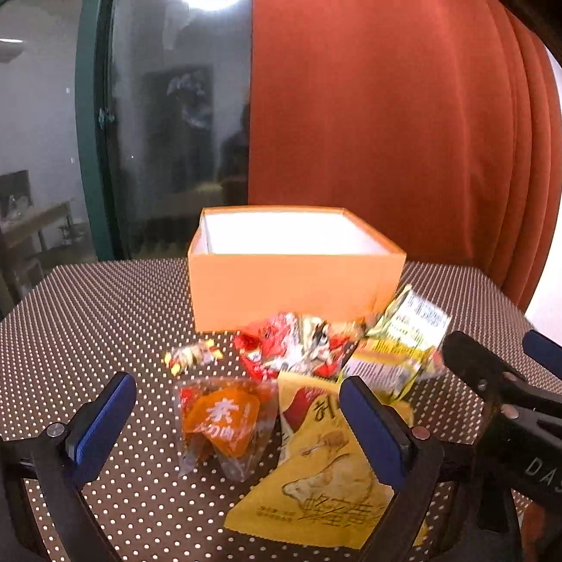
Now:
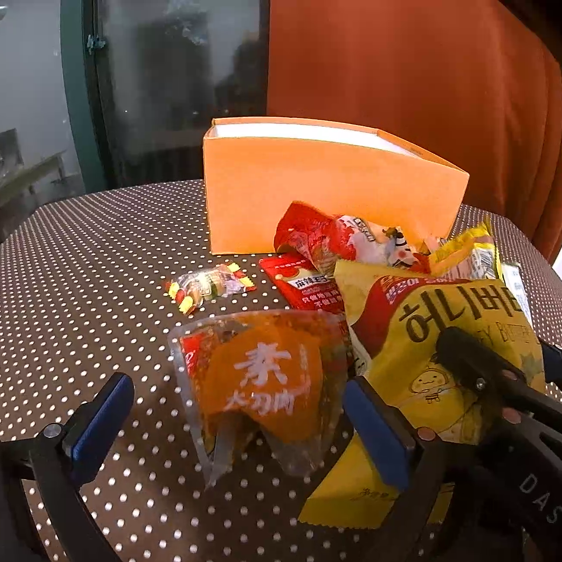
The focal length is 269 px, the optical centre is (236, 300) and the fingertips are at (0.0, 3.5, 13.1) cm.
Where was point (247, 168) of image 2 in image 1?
[220, 276]
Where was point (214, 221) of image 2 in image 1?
[197, 310]
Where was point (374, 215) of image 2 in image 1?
[322, 303]
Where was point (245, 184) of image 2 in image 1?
[219, 286]
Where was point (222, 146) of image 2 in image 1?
[201, 260]
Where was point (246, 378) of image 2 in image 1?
[209, 417]
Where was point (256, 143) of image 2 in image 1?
[226, 259]
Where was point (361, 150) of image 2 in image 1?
[311, 258]
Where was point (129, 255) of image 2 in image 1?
[135, 327]
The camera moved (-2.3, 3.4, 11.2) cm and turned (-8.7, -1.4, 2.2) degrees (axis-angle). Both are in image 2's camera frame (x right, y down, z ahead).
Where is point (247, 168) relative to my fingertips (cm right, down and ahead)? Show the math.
Same point in image 1: (220, 276)
Lens distortion: too large to triangulate
Depth ~ 21.5 cm
Right of the camera ~ 0.9 cm
Down from the camera ~ -11.6 cm
From the fingertips = (right, down, depth) - fingertips = (0.9, -11.6, 21.5) - (0.0, 3.5, 13.1) = (0.9, -15.1, 8.4) cm
If I closed now, would that point be between the fingertips? no
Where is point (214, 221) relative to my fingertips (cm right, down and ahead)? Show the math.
Same point in image 1: (197, 310)
Lens distortion: small
Without the rotation = (197, 310) rotated by (8.7, 1.4, -2.2) degrees = (203, 270)
Shift in y = 270 - 221 = 49 px
Pixels from centre = 270 - 300 = -30 px
Depth = (focal length * move down - pixels from centre * move ahead) / shift = (269 * 3.4 - (-30) * 11.2) / 49 = (914.6 - (-336)) / 49 = 1250.6 / 49 = 25.5 cm
Right of the camera ~ -2.2 cm
Down from the camera ~ -7.8 cm
From the fingertips = (right, down, depth) - fingertips = (-2.2, -7.8, 25.5) - (0.0, 3.5, 13.1) = (-2.2, -11.3, 12.4) cm
If I closed now, would that point be between the fingertips? no
